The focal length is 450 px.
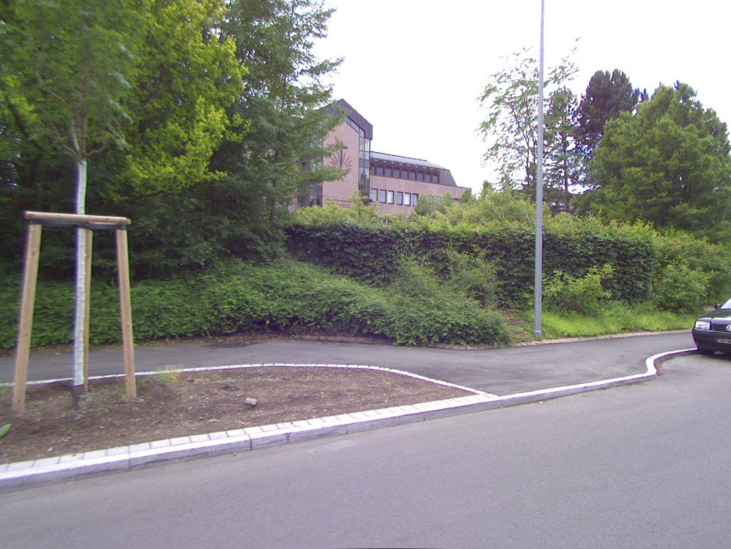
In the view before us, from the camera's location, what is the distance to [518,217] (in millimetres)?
14079

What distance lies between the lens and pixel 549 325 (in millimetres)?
10016

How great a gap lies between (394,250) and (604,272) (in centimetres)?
539

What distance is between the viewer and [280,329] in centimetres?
958

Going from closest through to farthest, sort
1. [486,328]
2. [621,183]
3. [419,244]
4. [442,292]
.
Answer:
[486,328] → [442,292] → [419,244] → [621,183]

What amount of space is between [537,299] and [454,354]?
3.83 meters

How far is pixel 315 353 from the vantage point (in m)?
7.25

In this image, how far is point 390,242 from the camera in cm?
1144

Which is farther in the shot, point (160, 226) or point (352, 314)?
point (160, 226)

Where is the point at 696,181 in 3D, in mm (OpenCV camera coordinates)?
(16784, -4502, 21889)

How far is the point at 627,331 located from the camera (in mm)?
10802

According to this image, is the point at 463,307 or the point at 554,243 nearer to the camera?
the point at 463,307

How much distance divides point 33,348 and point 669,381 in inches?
384

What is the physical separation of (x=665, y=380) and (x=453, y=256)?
500cm

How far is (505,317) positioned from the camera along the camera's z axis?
34.4ft

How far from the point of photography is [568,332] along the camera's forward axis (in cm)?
994

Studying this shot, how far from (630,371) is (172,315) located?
8.01 metres

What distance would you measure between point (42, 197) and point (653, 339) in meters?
12.6

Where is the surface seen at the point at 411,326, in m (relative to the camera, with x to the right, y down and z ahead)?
(0.91, 0.98, 8.71)

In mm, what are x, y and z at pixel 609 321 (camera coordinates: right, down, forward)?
(6075, 1132, 10847)

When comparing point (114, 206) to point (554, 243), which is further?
point (554, 243)

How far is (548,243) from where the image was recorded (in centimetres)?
1152

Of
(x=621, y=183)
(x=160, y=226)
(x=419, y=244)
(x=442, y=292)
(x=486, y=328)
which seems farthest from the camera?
(x=621, y=183)
